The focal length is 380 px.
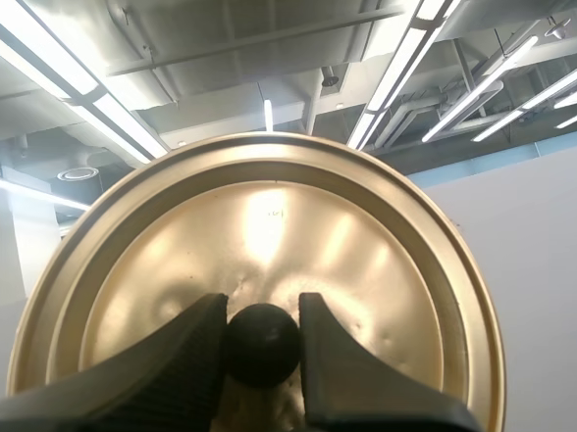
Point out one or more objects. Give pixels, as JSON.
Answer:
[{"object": "gold lid", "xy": [268, 235]}]

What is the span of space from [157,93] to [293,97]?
176.1 centimetres

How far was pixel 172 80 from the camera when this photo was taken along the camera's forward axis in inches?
90.84

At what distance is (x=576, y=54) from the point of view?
420.2cm

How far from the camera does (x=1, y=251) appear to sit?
3471 mm

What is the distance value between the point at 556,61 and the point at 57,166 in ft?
18.298

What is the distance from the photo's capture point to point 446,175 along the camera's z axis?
5.299 meters

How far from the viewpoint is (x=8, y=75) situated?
1.913m

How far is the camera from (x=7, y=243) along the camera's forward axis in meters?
3.479

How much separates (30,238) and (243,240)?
429.5cm

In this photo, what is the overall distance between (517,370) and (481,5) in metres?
2.359

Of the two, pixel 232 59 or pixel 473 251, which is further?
pixel 232 59

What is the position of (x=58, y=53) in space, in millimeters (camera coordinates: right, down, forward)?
(-988, -702, 1655)

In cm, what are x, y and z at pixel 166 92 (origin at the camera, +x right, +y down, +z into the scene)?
(-78.2, -79.4, 246.0)

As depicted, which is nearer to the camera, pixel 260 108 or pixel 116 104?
pixel 116 104

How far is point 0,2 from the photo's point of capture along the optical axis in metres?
1.337

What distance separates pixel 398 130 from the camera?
4.958 meters

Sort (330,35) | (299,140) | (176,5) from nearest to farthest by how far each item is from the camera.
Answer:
(299,140)
(176,5)
(330,35)
